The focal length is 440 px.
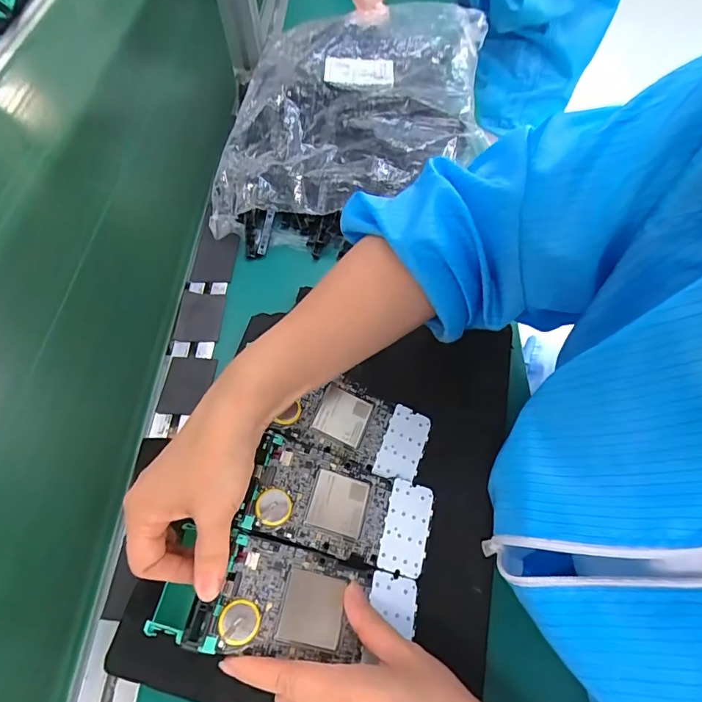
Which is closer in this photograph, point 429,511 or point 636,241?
point 636,241

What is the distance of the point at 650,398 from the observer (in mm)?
229

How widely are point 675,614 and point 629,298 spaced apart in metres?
0.156

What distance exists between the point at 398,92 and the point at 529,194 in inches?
12.68

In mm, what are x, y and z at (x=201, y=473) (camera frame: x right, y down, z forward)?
(-83, 69, 244)

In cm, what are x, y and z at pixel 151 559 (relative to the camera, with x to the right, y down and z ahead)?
(-12.1, 12.7, 26.2)

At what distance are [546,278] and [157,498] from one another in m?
0.259

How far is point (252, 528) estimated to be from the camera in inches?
11.67

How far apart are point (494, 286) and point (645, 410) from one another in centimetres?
11.3

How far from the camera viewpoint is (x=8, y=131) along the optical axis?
2.408 ft

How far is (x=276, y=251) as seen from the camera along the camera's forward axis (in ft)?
1.625

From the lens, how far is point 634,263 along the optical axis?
233mm

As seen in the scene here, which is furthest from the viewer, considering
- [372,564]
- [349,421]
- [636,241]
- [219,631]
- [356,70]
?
[356,70]

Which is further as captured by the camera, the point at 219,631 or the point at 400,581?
the point at 400,581

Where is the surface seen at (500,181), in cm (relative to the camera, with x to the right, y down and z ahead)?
(9.0, -10.3, 27.6)

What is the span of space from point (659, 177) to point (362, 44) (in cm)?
45.4

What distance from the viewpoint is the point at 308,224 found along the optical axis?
504 mm

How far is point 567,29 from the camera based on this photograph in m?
0.805

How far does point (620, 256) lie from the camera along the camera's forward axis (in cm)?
23.6

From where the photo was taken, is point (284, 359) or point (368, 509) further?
point (368, 509)

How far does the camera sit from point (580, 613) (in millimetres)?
217

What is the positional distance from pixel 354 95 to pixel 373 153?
76mm

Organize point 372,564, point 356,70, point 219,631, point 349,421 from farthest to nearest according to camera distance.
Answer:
point 356,70, point 349,421, point 372,564, point 219,631
